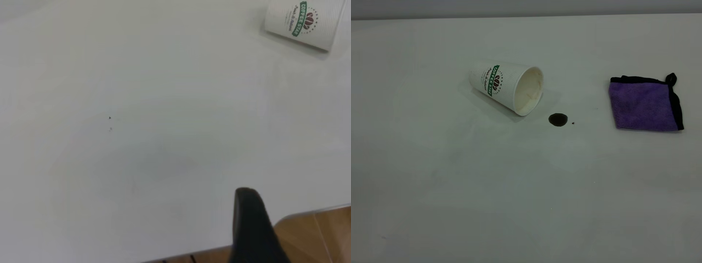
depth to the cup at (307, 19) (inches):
21.4
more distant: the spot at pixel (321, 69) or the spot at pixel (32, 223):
spot at pixel (321, 69)
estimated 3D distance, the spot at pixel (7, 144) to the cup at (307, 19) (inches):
20.6
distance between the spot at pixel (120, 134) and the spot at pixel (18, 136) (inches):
6.6
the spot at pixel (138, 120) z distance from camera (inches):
21.8
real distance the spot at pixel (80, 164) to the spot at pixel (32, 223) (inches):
4.3
